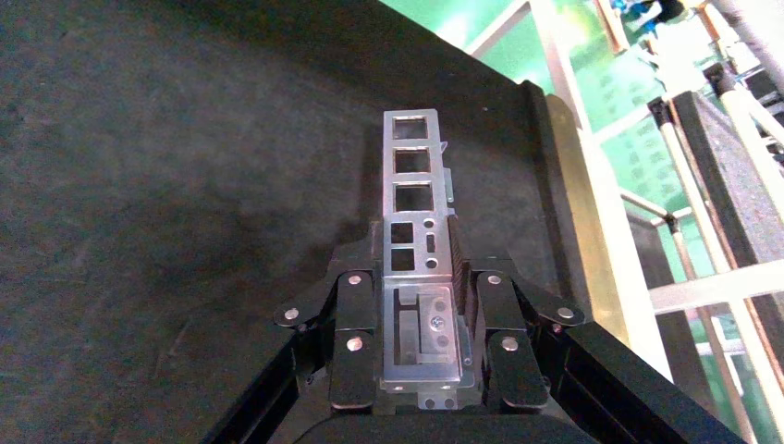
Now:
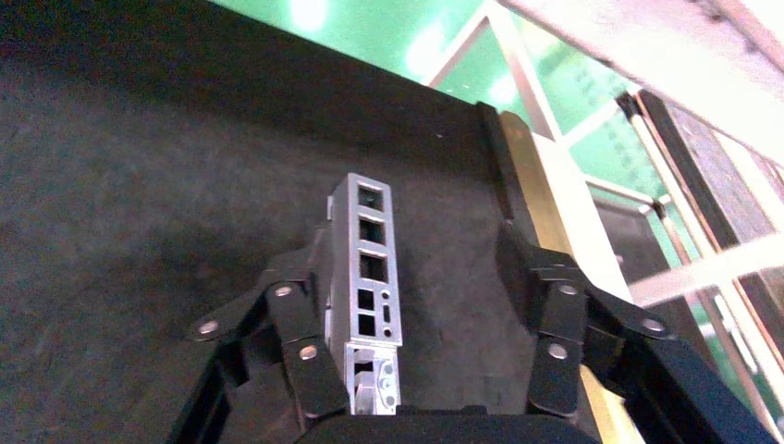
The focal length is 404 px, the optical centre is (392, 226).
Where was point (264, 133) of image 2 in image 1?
[316, 77]
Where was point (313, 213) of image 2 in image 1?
[360, 166]
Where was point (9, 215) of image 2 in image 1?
[56, 119]
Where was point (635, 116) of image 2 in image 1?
[666, 123]
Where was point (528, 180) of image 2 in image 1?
[567, 166]
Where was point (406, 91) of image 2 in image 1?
[456, 59]
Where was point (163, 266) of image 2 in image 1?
[206, 197]
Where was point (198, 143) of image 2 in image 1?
[249, 76]
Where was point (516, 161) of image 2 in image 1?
[558, 145]
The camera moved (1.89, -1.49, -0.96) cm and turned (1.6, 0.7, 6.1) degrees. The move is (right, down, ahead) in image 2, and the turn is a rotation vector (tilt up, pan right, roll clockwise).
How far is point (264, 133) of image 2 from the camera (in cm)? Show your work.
Match in image 1: (316, 77)
Lens distortion: small
With the camera's turn undone = (316, 77) rotated by (-1.6, -0.7, -6.1) degrees = (297, 98)
Shift in y = 98 - 133 = -35 px
Pixels from centre = 98 - 226 = -128 px
Depth = (focal length × move down - pixels from centre × move ahead) / shift = (404 × (-1.49) - (-128) × (-0.96)) / (-35) = (-601.96 - 122.88) / (-35) = -724.84 / (-35) = 20.7 cm
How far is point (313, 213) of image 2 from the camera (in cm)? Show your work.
Match in image 1: (360, 166)
Lens distortion: small
With the camera's turn undone = (360, 166) rotated by (-1.6, -0.7, -6.1) degrees = (350, 181)
Shift in x = 350 - 313 = 37 px
Pixels from centre = 350 - 392 = -42 px
Depth = (focal length × move right - pixels from centre × move ahead) / shift = (404 × 1.89 - (-42) × (-0.96)) / 37 = (763.56 - 40.32) / 37 = 723.24 / 37 = 19.5 cm
